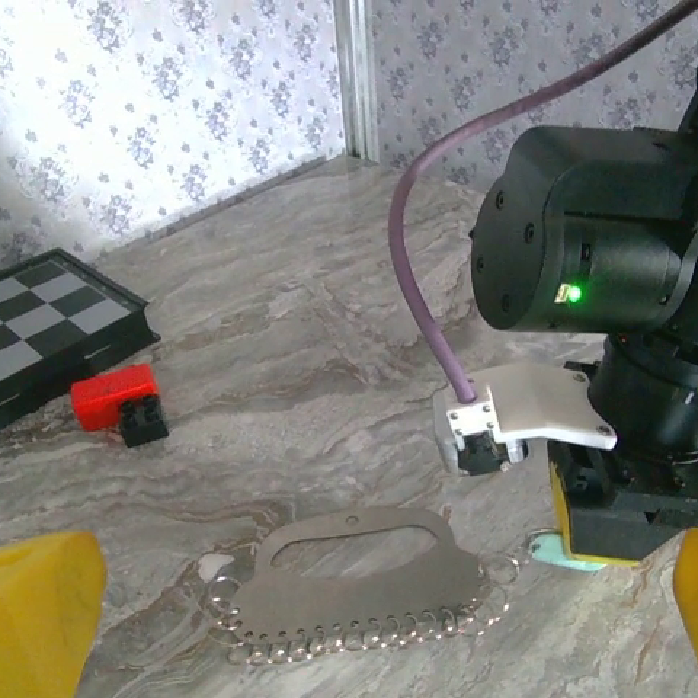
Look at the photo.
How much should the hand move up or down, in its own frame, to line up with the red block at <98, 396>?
Down 148 millimetres
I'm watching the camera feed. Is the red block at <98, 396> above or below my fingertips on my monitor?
Above
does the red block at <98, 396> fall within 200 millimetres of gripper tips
No
